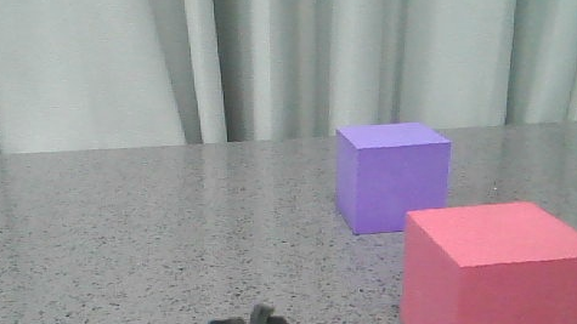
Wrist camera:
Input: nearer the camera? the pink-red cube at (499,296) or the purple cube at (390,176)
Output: The pink-red cube.
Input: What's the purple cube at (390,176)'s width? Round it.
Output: About 8 cm.
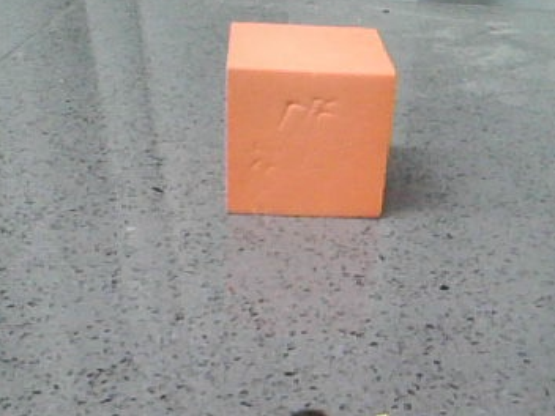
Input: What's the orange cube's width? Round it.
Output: About 6 cm.
